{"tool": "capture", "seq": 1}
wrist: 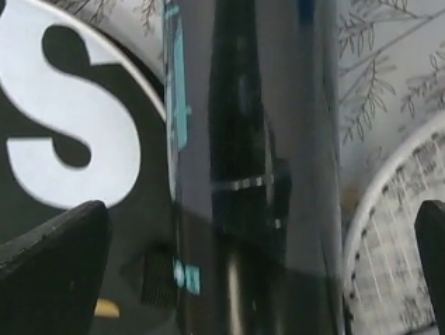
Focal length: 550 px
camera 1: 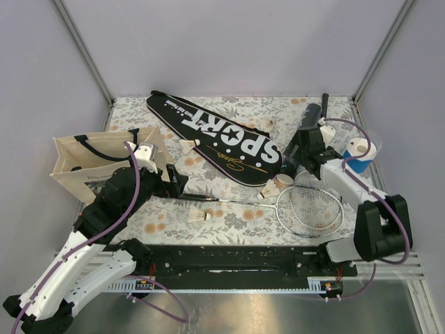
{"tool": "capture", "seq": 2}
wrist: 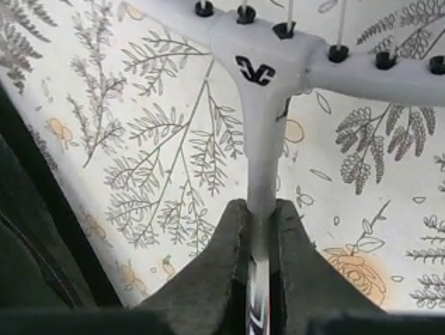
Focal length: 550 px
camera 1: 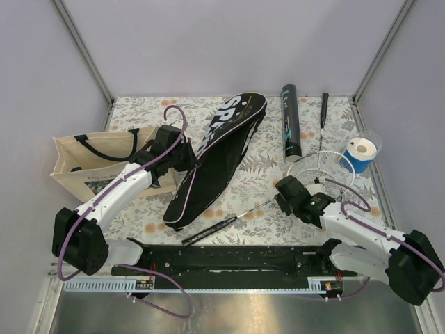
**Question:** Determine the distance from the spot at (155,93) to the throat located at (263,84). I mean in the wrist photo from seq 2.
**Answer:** Taking depth into account, the spot at (155,93) and the throat located at (263,84) are 0.119 m apart.

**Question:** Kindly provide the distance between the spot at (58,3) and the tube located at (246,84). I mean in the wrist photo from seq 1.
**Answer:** The vector from the spot at (58,3) to the tube located at (246,84) has a length of 0.136 m.

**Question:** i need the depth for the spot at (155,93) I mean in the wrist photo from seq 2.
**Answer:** From the lens, the spot at (155,93) is about 0.228 m away.

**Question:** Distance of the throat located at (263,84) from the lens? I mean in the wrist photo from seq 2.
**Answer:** The camera is separated from the throat located at (263,84) by 0.115 m.

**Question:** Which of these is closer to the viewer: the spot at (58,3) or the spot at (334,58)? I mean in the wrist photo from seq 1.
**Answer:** Of the spot at (334,58) and the spot at (58,3), the one nearer the lens is the spot at (334,58).

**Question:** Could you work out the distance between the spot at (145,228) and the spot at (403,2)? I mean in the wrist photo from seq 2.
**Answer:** The distance separating the spot at (145,228) and the spot at (403,2) is roughly 0.186 m.

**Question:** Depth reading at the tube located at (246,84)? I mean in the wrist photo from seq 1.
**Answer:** From the lens, the tube located at (246,84) is about 0.181 m away.

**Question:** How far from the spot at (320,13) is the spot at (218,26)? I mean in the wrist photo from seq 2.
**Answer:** The distance separating the spot at (218,26) and the spot at (320,13) is roughly 0.056 m.

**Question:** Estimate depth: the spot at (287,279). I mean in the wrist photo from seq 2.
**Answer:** The range from the camera to the spot at (287,279) is 0.091 m.

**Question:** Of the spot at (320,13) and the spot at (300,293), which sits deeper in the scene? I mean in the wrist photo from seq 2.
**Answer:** Looking at the spot at (320,13) and the spot at (300,293), the one further back is the spot at (320,13).

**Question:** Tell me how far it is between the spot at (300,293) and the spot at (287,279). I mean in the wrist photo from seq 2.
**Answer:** Measured in 3D, the distance from the spot at (300,293) to the spot at (287,279) is 0.007 m.

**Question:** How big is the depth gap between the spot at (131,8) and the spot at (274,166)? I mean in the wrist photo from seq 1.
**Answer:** From the viewpoint, the spot at (131,8) is farther than the spot at (274,166) by approximately 0.075 m.

